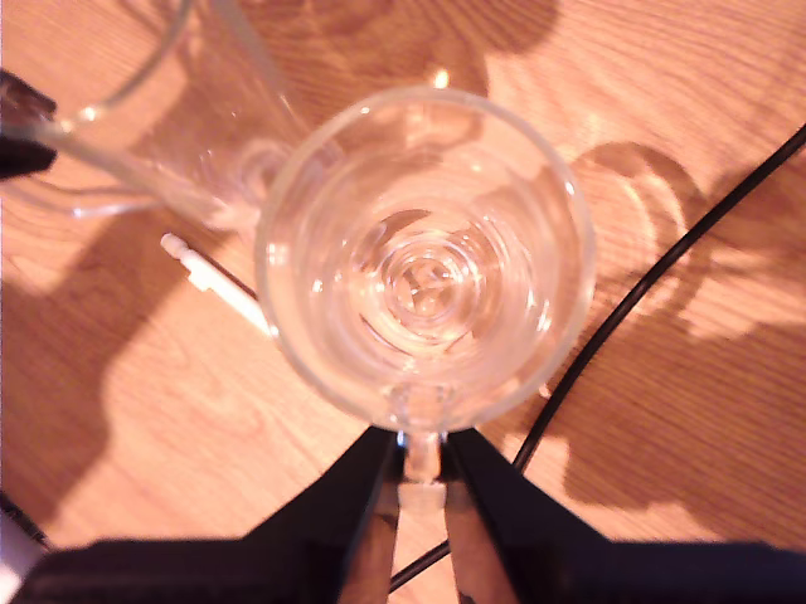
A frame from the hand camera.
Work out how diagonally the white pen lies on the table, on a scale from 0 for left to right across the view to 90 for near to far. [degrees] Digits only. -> 38
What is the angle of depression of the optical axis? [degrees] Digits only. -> 72
